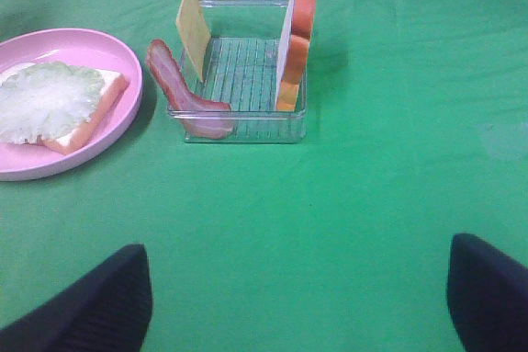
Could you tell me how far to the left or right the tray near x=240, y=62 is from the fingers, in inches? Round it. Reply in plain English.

Centering the tool tip on the tray near x=240, y=62 calls for a sideways translation of 2 inches to the left.

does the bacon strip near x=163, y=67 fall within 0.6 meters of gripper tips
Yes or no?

yes

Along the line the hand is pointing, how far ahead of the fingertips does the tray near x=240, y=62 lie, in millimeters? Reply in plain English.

The approach-axis offset between the TCP and the tray near x=240, y=62 is 443 millimeters.

